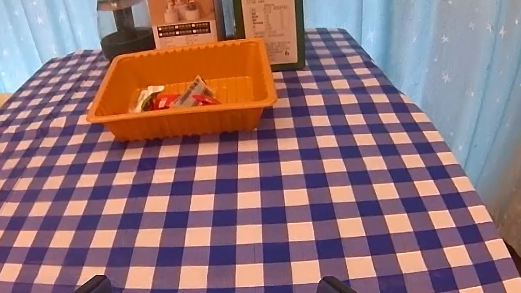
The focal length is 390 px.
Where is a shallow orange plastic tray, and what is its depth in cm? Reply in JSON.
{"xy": [133, 126], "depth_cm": 56.1}
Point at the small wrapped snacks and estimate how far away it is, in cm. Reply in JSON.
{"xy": [177, 98], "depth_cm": 61.2}
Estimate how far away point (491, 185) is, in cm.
110.4
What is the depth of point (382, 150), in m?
0.501
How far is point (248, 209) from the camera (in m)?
0.449
